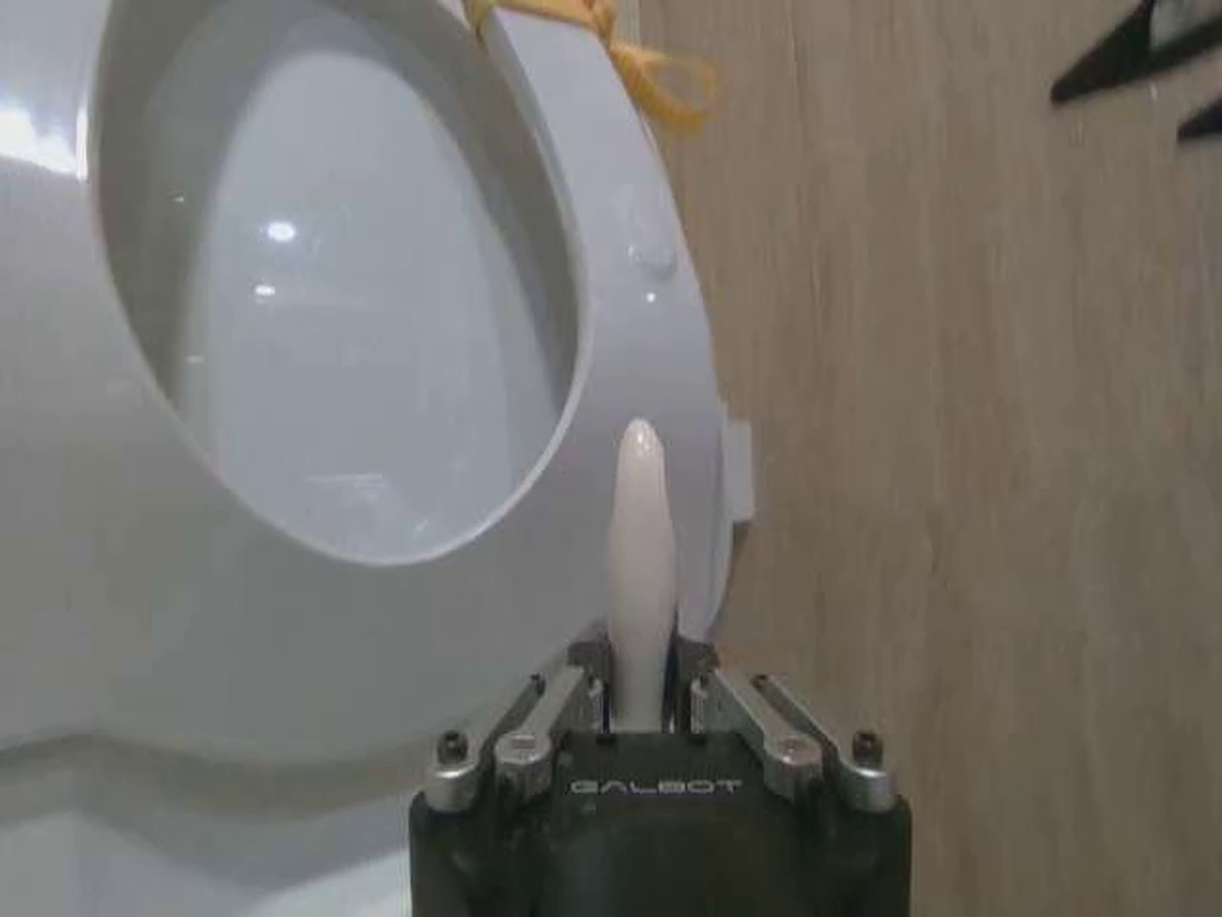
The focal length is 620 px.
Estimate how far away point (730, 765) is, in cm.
12.4
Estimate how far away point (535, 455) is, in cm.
37.9
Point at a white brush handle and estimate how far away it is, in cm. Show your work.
Pixel: (642, 533)
Edge pixels: (610, 575), (674, 575)
Span in pixels = 674 − 610 = 64 px
True span ≈ 2.0 cm
Distance = focal length × true span / span in pixels = 620 × 2.0 / 64 = 19.4 cm
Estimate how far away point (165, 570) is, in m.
0.215
